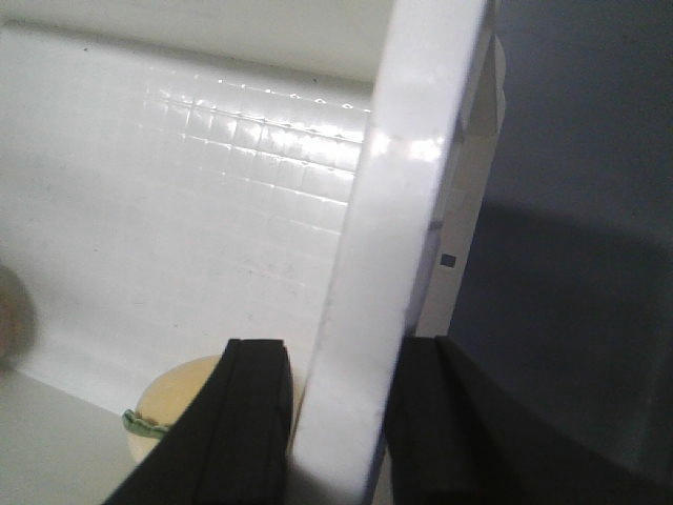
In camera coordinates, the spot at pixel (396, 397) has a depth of 9.5 cm.
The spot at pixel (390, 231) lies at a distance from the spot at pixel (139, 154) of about 31.8 cm.
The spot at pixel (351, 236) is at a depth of 9.4 cm.
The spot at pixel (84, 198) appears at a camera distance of 38.0 cm.
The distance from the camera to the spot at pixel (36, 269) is 40.4 cm.
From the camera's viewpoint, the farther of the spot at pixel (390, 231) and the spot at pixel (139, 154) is the spot at pixel (139, 154).
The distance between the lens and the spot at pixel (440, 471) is 7.6 cm.
